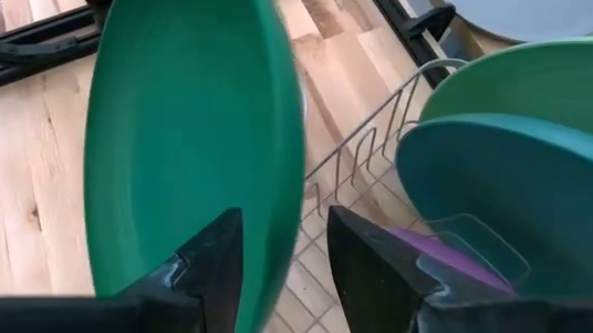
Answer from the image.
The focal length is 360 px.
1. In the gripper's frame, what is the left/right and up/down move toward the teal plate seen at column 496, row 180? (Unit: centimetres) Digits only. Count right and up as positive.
18.4, -5.4
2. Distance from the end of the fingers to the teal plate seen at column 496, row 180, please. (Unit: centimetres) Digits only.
25.6
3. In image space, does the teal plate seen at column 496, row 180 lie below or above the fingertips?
above
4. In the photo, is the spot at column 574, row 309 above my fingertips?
no
